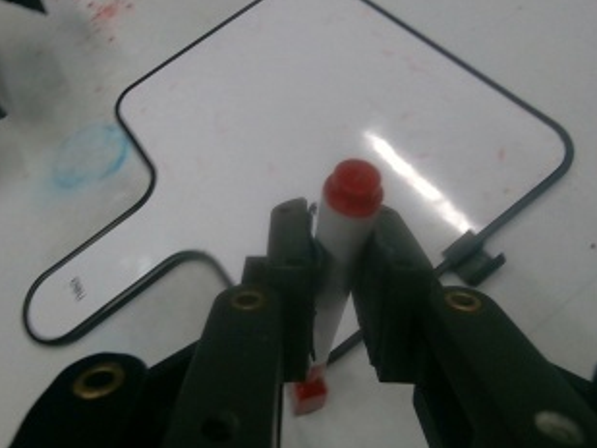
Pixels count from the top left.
Prompt: I want to know how far the marker @ (348, 197) is from the whiteboard @ (323, 109). Answer in centimeters. Digits only.
Response: 14.6

Prompt: which of point (335, 145) and the marker @ (348, 197) does the camera see from farther away
Response: point (335, 145)

Prompt: From the camera, how far is the whiteboard @ (323, 109) in centimeters? Digits only.
Response: 21.9

Prompt: What distance is point (24, 327) from the camera at in centimeters? Digits only.
Response: 20.4

Prompt: Which has the larger distance to the camera, point (124, 22) or point (526, 103)?
Response: point (124, 22)

Prompt: Please tell me the depth of point (385, 367) as seen from the camera. Answer in centimeters. Digits only.
Response: 8.3

Prompt: Camera distance of point (557, 296) in centimeters? Digits only.
Response: 16.1

